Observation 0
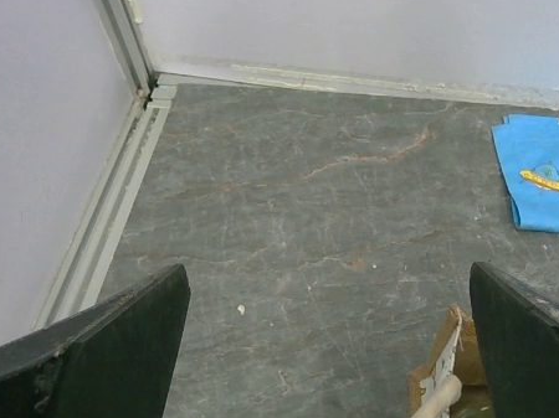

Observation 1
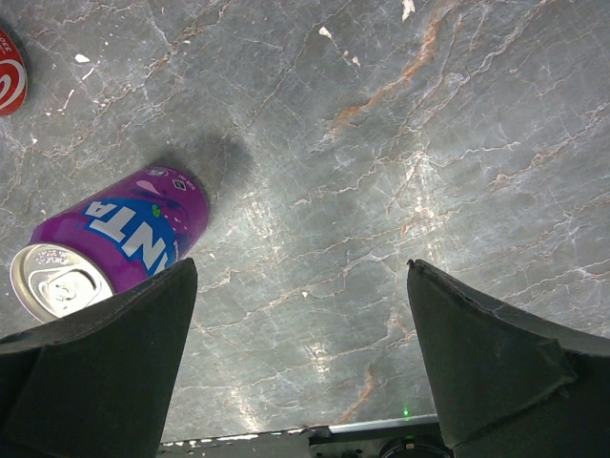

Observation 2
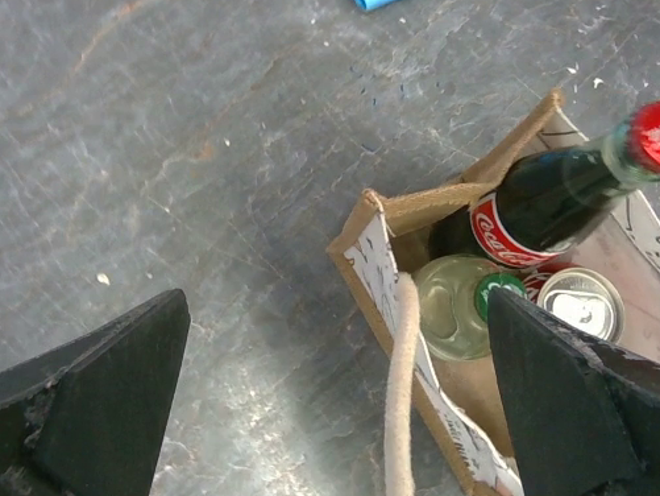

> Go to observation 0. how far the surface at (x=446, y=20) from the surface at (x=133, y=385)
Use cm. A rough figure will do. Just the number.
58
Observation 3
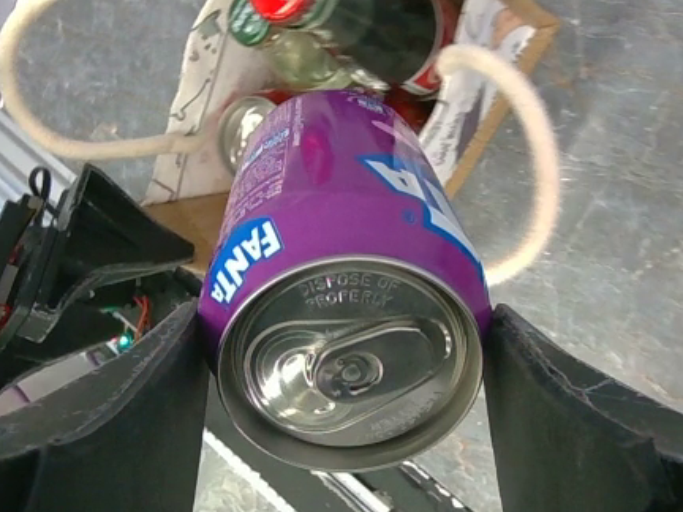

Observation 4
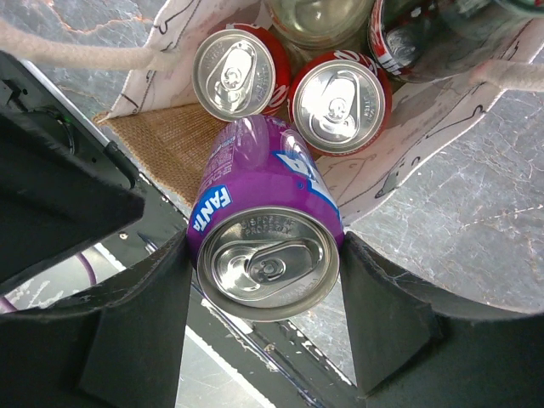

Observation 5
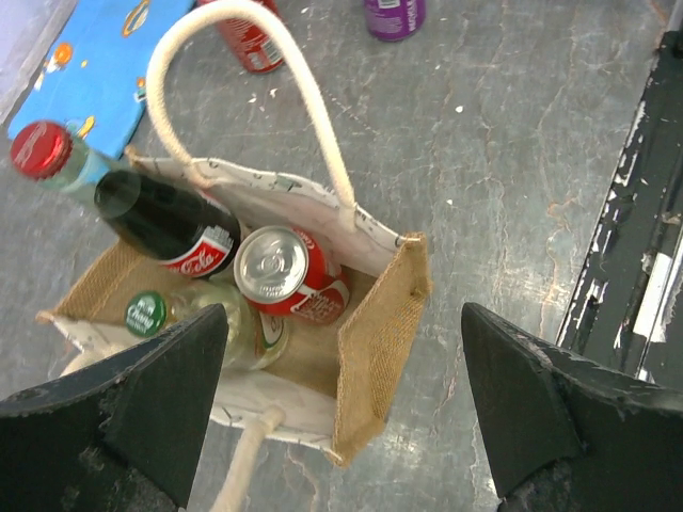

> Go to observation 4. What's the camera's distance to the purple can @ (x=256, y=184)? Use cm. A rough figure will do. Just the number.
12
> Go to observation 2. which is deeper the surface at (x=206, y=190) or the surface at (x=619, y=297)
surface at (x=206, y=190)
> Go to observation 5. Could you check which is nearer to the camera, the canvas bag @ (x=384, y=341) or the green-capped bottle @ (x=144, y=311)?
green-capped bottle
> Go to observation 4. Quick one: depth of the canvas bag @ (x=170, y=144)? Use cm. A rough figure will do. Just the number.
21
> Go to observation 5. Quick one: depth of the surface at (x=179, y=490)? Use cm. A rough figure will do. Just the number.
11
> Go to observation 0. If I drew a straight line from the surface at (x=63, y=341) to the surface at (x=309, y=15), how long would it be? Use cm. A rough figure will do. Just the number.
58
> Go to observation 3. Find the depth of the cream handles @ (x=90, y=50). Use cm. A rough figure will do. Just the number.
58
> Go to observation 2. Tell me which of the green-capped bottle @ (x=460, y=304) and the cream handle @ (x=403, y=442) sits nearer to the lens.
cream handle
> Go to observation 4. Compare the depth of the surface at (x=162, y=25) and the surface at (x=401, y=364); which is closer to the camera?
surface at (x=401, y=364)
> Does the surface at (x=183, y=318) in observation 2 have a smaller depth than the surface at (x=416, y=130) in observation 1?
Yes.
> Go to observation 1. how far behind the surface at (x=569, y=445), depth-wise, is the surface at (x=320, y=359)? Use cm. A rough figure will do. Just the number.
26
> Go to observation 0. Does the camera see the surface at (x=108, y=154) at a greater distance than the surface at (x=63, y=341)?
Yes.
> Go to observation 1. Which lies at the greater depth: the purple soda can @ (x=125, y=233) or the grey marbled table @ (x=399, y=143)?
grey marbled table
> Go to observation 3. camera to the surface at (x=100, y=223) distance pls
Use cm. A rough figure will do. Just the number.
32
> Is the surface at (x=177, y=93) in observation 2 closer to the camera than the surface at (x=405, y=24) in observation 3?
No.
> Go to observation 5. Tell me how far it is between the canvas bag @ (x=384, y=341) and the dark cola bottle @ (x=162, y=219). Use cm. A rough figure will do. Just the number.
18
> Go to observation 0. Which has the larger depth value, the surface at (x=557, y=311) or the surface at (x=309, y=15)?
surface at (x=309, y=15)
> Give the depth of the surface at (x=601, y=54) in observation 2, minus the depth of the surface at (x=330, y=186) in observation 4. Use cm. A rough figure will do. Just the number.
22
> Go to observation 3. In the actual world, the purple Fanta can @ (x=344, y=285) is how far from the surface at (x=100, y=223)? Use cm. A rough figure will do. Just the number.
24
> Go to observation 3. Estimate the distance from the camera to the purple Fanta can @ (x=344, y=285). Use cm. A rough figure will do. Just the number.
12
